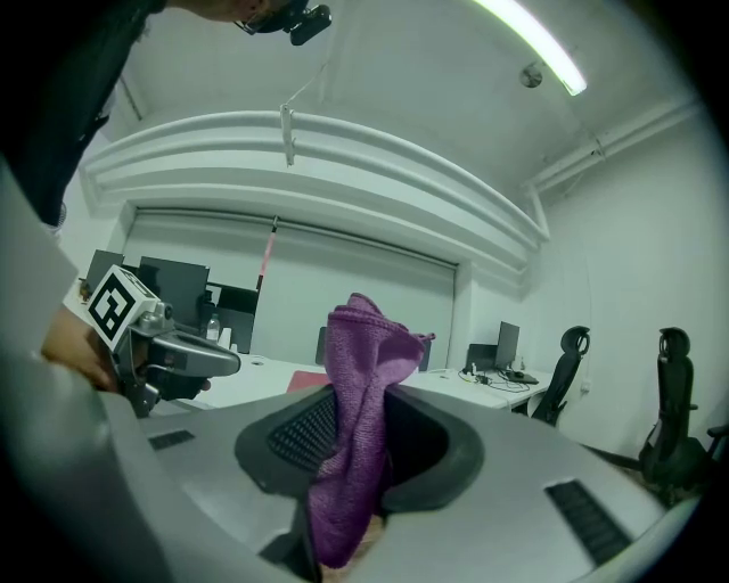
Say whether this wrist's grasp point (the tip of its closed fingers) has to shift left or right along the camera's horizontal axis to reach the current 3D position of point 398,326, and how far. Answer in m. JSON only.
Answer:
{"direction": "right", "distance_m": 0.028}

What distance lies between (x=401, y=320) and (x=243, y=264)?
1356mm

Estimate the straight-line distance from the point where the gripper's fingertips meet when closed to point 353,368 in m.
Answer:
0.014

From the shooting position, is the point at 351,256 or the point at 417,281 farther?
the point at 417,281

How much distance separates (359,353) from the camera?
9.9 cm

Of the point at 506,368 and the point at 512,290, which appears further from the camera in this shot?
the point at 512,290

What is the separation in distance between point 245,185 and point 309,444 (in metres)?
1.633

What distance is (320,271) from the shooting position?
1309 millimetres

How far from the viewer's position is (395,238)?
1391 millimetres

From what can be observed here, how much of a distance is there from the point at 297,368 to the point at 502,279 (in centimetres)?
217.0

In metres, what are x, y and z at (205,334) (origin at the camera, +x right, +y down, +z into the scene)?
(-0.900, 0.207, 0.757)

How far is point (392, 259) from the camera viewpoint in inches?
58.69

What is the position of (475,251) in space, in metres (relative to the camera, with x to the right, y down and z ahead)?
(1.123, -0.473, 1.551)

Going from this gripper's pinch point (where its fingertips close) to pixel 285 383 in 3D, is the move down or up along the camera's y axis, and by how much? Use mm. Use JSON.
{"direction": "down", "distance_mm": 314}

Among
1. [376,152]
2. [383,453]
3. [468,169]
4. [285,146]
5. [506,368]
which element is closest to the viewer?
[383,453]

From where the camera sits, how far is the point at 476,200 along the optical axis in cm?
146.6

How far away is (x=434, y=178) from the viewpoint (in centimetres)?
133.0

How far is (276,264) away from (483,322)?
190.2 cm

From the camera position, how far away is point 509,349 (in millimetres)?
1346

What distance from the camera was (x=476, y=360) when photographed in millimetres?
1309

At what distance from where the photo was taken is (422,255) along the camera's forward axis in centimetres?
155.2

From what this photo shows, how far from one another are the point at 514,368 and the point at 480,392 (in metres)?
1.230

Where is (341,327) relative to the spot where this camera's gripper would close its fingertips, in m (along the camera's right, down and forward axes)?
(-0.008, -0.034, 0.001)

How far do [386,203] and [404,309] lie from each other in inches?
34.94

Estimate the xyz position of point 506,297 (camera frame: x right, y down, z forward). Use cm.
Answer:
(160.1, 0.3, 163.9)

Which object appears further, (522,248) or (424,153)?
(522,248)

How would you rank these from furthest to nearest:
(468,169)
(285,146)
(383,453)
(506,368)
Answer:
(468,169) > (506,368) > (285,146) > (383,453)
